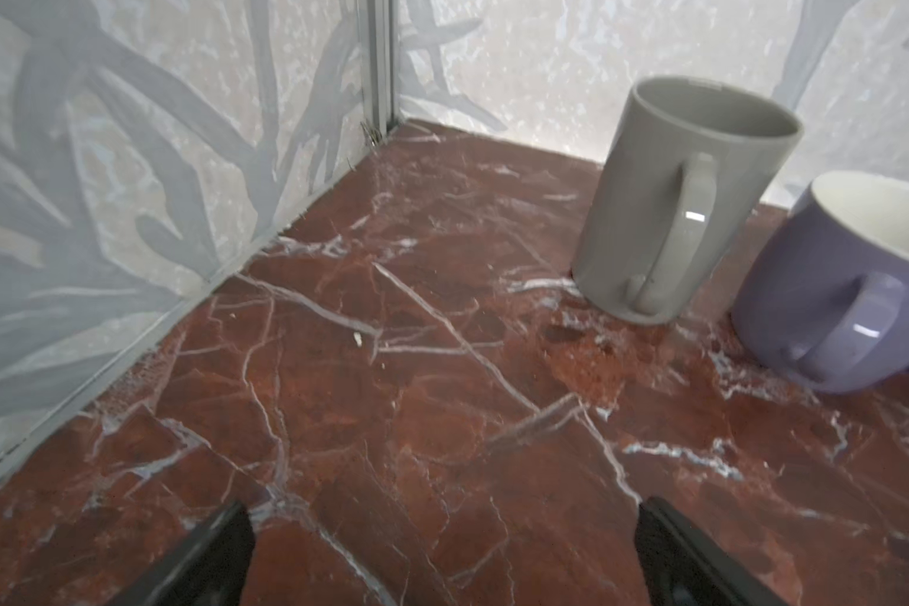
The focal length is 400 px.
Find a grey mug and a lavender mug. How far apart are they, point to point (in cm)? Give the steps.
Grey mug: pixel (704, 143), depth: about 17.6 cm
Lavender mug: pixel (881, 269), depth: about 17.4 cm
Gap across the image: about 9.3 cm
Depth gap = 17.6 - 17.4 = 0.2 cm
Straight-line distance = sqrt(gap across the image^2 + depth gap^2) = sqrt(9.3^2 + 0.2^2) = 9.3 cm
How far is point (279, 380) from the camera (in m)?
0.21
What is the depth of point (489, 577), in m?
0.15
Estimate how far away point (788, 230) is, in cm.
21.3
